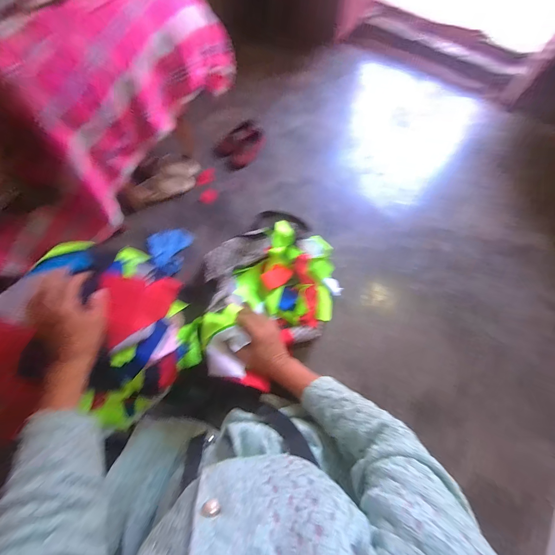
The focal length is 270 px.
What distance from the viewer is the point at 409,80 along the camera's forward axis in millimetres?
1471

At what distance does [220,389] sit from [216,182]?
2.669ft

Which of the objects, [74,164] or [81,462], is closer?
[81,462]

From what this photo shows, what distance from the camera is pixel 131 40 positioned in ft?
2.116

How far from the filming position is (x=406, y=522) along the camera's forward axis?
0.218 m

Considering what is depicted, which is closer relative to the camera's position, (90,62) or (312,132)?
(90,62)

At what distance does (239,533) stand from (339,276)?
846 mm

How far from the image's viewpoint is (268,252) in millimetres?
975

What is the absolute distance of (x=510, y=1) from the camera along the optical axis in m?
1.404

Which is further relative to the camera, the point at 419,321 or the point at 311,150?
the point at 311,150

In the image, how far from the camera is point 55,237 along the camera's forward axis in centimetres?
74.5

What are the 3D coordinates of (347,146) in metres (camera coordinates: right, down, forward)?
(0.336, -0.629, 1.291)

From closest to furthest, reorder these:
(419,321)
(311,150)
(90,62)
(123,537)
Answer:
(123,537) → (90,62) → (419,321) → (311,150)

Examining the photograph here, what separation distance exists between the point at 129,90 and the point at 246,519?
2.893ft

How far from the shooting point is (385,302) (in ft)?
3.337

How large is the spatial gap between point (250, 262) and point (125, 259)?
19.94 inches

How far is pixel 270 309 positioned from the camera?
914 millimetres

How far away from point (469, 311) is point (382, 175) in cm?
66.8

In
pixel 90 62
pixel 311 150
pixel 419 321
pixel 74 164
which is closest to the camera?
pixel 90 62

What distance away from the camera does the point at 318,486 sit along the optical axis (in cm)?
26.0

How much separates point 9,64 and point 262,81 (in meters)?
1.331

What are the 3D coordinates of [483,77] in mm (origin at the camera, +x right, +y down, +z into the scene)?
(1005, -973, 1312)

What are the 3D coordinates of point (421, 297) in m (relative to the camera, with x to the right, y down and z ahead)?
(0.539, 0.075, 1.007)
